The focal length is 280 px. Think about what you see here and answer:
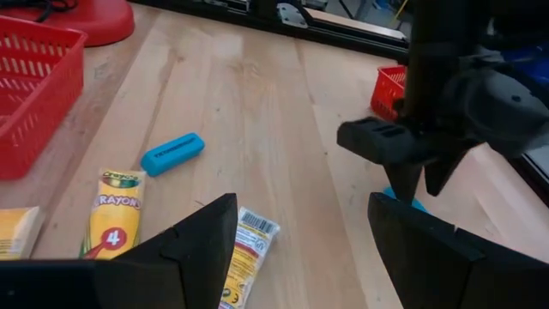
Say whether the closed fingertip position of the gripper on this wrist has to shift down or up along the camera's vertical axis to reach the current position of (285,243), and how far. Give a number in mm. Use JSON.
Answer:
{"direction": "down", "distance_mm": 53}

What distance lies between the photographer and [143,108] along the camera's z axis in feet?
0.980

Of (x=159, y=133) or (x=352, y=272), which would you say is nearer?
(x=352, y=272)

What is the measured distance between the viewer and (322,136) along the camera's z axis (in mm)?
341

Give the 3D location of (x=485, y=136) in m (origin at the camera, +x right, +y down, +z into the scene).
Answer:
(0.154, -0.015, 0.204)

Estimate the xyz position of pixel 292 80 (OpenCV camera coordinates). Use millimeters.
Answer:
(25, -115, 416)

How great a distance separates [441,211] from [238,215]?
0.747 ft

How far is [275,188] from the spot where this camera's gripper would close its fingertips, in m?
0.160

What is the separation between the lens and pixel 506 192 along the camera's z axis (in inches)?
14.07

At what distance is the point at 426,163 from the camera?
0.772 ft

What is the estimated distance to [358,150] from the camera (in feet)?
0.709

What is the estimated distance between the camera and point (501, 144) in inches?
7.74

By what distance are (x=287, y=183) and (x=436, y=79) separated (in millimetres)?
155

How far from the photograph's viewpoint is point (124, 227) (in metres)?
0.187

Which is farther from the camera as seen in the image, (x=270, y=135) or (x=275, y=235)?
(x=270, y=135)

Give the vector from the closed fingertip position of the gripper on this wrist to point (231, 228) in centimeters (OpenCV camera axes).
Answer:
(-2.6, 0.6, -1.5)

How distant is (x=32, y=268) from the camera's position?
3.6 cm

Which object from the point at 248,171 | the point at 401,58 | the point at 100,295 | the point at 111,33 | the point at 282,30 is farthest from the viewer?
the point at 401,58

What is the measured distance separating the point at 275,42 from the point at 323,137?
9.48 inches

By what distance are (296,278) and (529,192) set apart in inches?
14.32

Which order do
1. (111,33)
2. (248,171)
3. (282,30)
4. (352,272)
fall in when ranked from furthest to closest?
(282,30) → (111,33) → (248,171) → (352,272)

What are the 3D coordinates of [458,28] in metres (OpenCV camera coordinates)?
(0.131, -0.092, 0.197)

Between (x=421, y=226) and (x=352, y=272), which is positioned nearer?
(x=421, y=226)

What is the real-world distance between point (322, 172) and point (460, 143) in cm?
12.8

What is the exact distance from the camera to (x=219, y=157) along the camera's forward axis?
27.8cm

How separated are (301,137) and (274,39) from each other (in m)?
0.253

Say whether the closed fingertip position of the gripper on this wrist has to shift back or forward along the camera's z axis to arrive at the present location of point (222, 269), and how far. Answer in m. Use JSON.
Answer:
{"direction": "back", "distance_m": 0.022}
